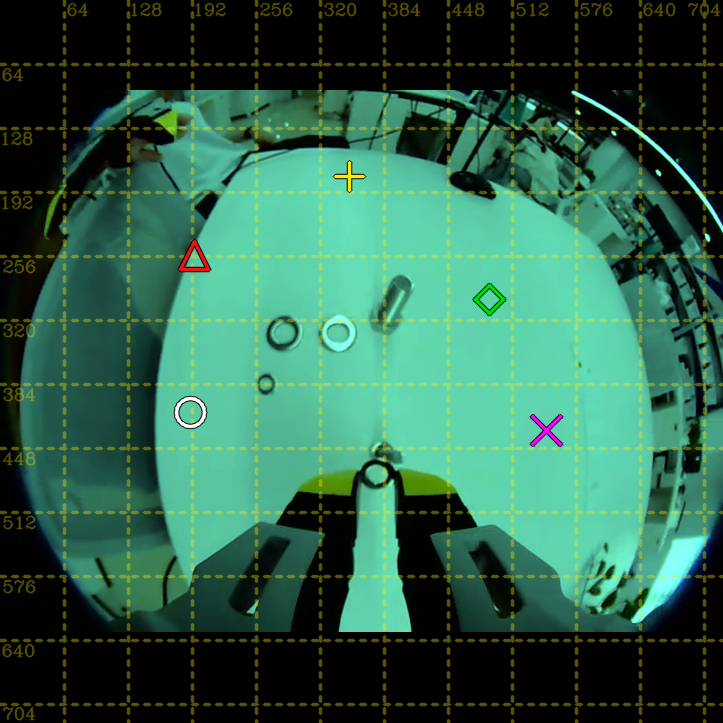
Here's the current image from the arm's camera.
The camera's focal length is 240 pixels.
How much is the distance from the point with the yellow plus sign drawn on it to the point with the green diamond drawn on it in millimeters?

about 302 millimetres

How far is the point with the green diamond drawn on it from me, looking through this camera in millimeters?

about 276 millimetres

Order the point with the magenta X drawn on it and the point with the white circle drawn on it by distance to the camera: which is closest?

the point with the white circle drawn on it

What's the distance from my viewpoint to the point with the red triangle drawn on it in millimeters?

about 226 millimetres

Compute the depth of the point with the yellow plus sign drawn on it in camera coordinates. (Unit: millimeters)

about 309 millimetres

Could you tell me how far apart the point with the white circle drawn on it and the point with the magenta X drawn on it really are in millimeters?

about 408 millimetres

